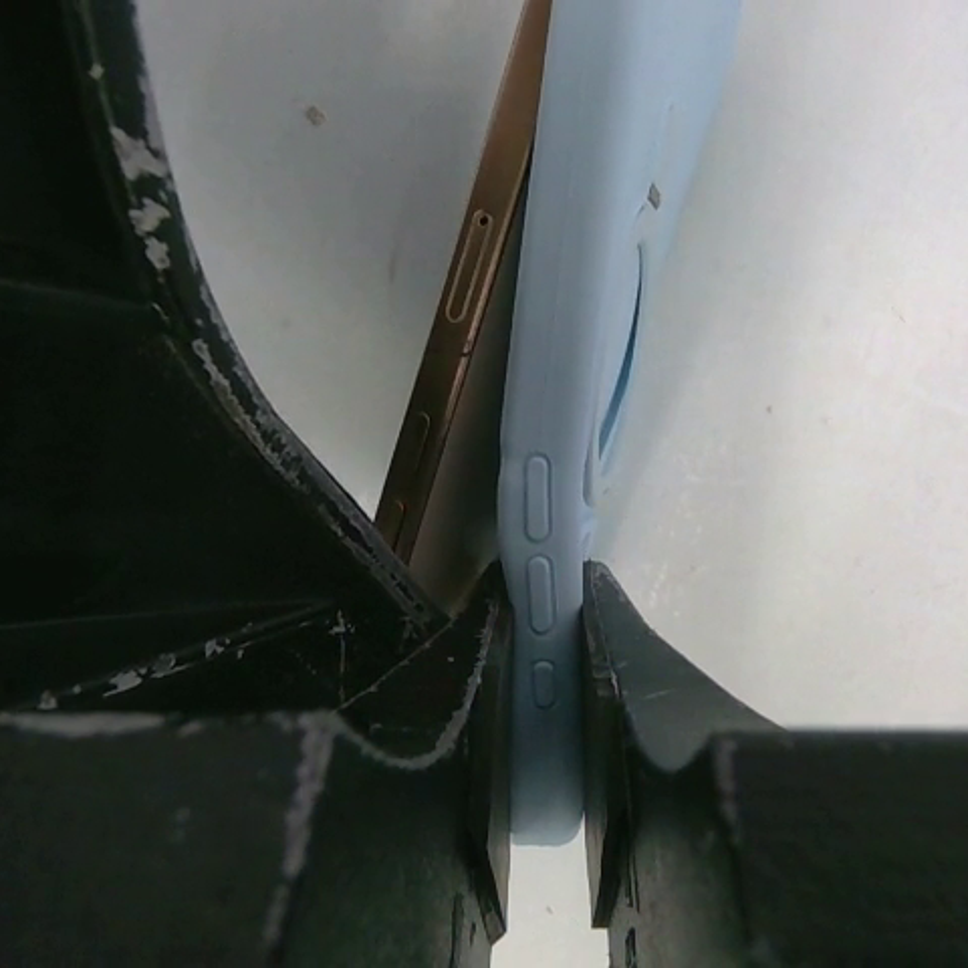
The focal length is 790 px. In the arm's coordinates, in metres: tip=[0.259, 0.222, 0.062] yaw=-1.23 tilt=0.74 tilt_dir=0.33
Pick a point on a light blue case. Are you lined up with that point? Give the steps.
Light blue case: at (636, 69)
Spot straight below the gripper: (547, 578)
Offset right in the picture ≈ 0.013 m
Offset up in the picture ≈ 0.075 m
Picture right, in the arm's axes = (cos(yaw), sin(yaw)) = (cos(-1.23), sin(-1.23)) = (0.334, -0.942)
Picture up, in the arm's axes = (-sin(yaw), cos(yaw)) = (0.942, 0.334)
Move = offset right × picture right + offset up × picture up = 0.013 × (0.334, -0.942) + 0.075 × (0.942, 0.334) = (0.075, 0.013) m
New position = tip + move = (0.259, 0.222) + (0.075, 0.013) = (0.334, 0.235) m
Distance to move = √(0.075² + 0.013²) = 0.076 m
Lined up (within 0.02 m)? 0.076 ≥ 0.02, so no
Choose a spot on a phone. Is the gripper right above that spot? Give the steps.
Phone: at (434, 515)
Spot straight below the gripper: (547, 578)
Offset right in the picture ≈ -0.016 m
Offset up in the picture ≈ 0.018 m
Picture right, in the arm's axes = (cos(yaw), sin(yaw)) = (cos(-1.23), sin(-1.23)) = (0.334, -0.942)
Picture up, in the arm's axes = (-sin(yaw), cos(yaw)) = (0.942, 0.334)
Move = offset right × picture right + offset up × picture up = -0.016 × (0.334, -0.942) + 0.018 × (0.942, 0.334) = (0.012, 0.021) m
New position = tip + move = (0.259, 0.222) + (0.012, 0.021) = (0.271, 0.243) m
Distance to move = √(0.012² + 0.021²) = 0.024 m
Lined up (within 0.02 m)? 0.024 ≥ 0.02, so no
